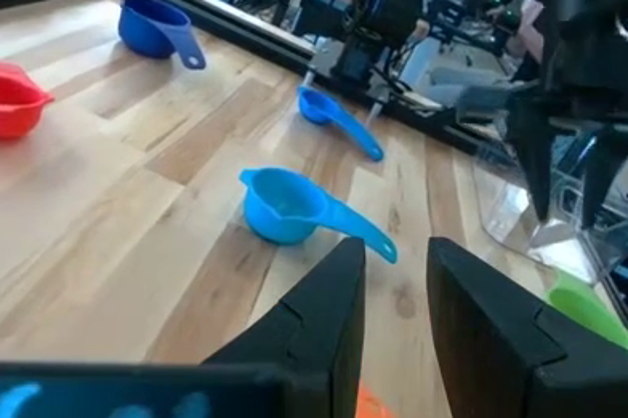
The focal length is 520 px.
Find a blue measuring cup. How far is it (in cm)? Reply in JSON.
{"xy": [321, 109], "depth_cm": 63.1}
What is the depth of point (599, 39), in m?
0.380
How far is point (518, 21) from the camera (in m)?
1.945
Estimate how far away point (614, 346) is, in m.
0.063
